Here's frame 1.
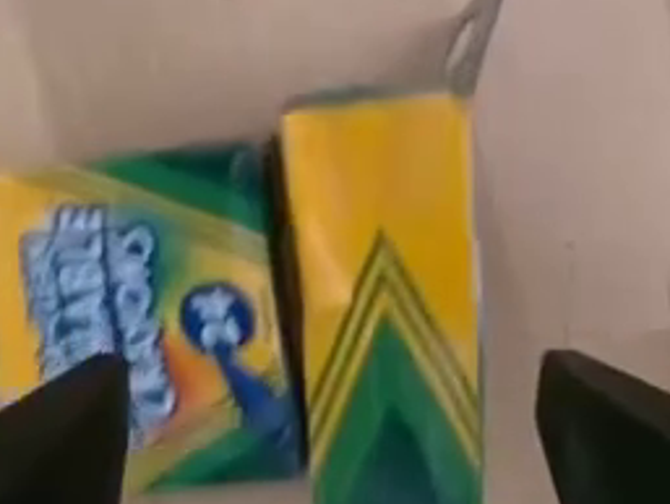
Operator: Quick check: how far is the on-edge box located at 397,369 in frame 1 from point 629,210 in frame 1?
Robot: 91 mm.
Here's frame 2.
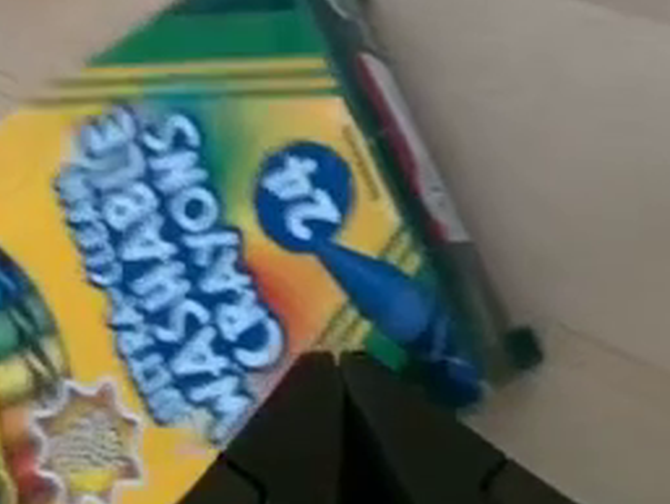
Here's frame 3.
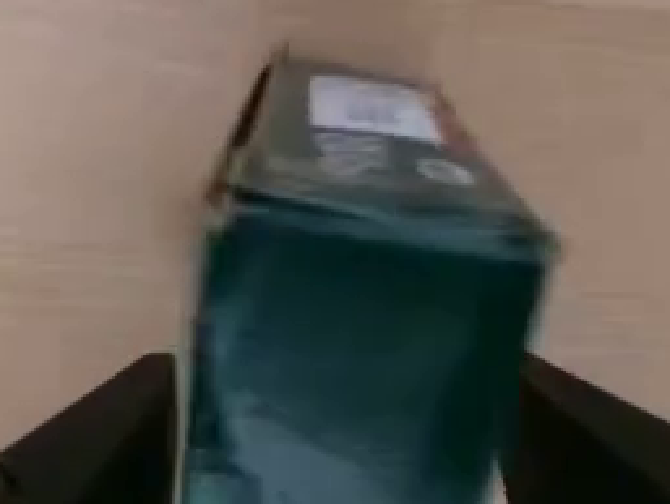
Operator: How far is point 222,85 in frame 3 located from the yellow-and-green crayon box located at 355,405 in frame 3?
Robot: 73 mm.
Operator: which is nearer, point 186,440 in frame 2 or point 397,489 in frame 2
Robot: Point 397,489 in frame 2.
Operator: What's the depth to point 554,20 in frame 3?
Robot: 130 mm.
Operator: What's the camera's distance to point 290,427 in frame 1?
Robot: 173 mm.
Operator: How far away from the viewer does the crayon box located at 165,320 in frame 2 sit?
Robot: 124 mm.
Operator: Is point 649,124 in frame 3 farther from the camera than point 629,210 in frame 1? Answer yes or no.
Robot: No.
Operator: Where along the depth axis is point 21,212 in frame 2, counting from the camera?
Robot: 133 mm.
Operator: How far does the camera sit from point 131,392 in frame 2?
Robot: 125 mm.
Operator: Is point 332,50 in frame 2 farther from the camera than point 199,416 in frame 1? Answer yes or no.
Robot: No.
